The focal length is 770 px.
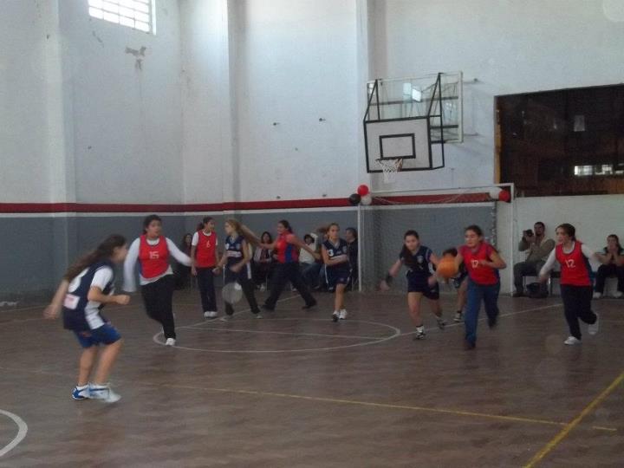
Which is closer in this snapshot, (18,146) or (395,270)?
(395,270)

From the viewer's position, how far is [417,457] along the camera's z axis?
5938 mm

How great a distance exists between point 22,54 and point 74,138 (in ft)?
7.51

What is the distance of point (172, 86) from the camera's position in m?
22.2

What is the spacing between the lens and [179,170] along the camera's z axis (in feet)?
74.6

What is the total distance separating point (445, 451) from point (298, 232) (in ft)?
51.6

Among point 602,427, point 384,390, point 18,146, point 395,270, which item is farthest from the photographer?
point 18,146

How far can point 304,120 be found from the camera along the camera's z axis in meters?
21.3

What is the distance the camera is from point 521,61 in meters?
18.6

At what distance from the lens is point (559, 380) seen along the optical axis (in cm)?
856

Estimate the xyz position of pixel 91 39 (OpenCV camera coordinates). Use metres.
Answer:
(-5.59, -4.93, 19.56)

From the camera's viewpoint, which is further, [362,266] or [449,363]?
[362,266]

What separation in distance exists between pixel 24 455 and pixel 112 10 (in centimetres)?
1628

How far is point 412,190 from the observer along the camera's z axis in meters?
20.0

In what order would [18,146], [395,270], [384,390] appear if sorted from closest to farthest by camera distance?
[384,390]
[395,270]
[18,146]

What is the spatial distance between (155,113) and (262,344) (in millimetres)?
11701

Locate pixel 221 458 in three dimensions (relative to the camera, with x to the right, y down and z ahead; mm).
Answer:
(-709, 1755, 6047)

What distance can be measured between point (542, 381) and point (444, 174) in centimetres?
1160

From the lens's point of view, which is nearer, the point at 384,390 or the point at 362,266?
the point at 384,390

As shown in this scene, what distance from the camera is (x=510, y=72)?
18.7 m

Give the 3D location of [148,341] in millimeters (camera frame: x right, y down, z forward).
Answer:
(-2601, 1704, 12289)

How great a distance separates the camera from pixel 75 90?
753 inches

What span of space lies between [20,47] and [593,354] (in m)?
14.5
